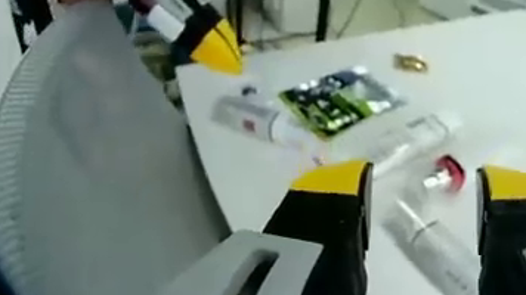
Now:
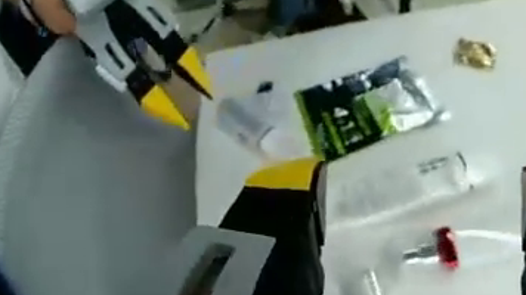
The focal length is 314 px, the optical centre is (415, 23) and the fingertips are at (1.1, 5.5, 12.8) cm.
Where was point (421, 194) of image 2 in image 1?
[416, 140]
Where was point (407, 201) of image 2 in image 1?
[408, 147]
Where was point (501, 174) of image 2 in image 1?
[464, 124]
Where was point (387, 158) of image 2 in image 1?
[377, 126]
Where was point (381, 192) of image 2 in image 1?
[386, 144]
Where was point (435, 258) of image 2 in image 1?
[447, 178]
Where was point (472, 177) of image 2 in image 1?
[447, 125]
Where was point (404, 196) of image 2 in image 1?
[404, 144]
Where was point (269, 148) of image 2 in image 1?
[281, 128]
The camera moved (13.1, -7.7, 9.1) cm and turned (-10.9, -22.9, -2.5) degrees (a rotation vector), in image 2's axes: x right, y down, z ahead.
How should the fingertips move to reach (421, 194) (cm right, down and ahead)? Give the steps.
In image 1: (416, 140)
Lens distortion: large, but it has little effect on this depth
With the camera's turn undone = (416, 140) rotated by (10.9, 22.9, 2.5) degrees = (541, 84)
Shift in x = 541 - 421 = 120 px
Pixels from centre = 541 - 415 = 126 px
Depth = (focal length * move right - pixels from centre * move ahead) / shift = (314 * 13.1 - 126 * 9.1) / 120 = (4113.4 - 1146.6) / 120 = 2966.8 / 120 = 24.7 cm
Right of the camera ≈ 0.5 cm
Down from the camera ≈ 15.1 cm
From the fingertips = (right, down, depth) - fingertips = (0.5, 15.1, 24.7) - (1.1, 5.5, 12.8) = (-0.6, 9.6, 11.9) cm
Between the fingers? no
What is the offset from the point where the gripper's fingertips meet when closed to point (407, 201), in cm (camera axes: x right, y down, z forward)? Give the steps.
In image 1: (408, 147)
Lens distortion: large, but it has little effect on this depth
With the camera's turn undone = (408, 147) rotated by (10.9, 22.9, 2.5) degrees = (532, 90)
Shift in x = 532 - 407 = 125 px
Pixels from centre = 532 - 415 = 117 px
Depth = (focal length * move right - pixels from centre * move ahead) / shift = (314 * 13.1 - 117 * 9.1) / 125 = (4113.4 - 1064.7) / 125 = 3048.7 / 125 = 24.4 cm
Right of the camera ≈ -0.7 cm
Down from the camera ≈ 15.7 cm
From the fingertips = (right, down, depth) - fingertips = (-0.7, 15.7, 24.4) - (1.1, 5.5, 12.8) = (-1.8, 10.2, 11.6) cm
Between the fingers? no
